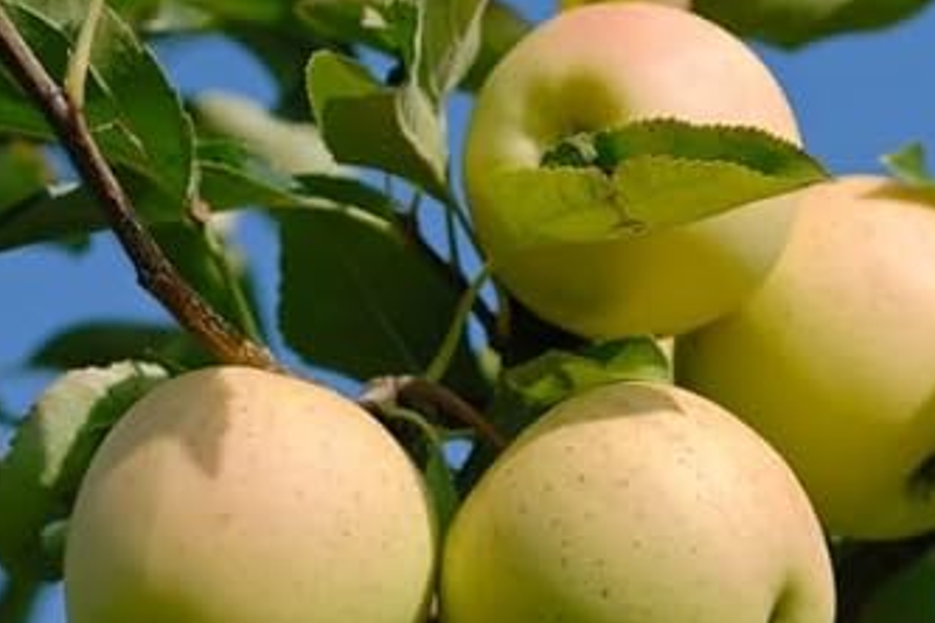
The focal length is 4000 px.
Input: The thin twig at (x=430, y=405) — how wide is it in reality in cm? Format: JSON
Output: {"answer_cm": 0.6}
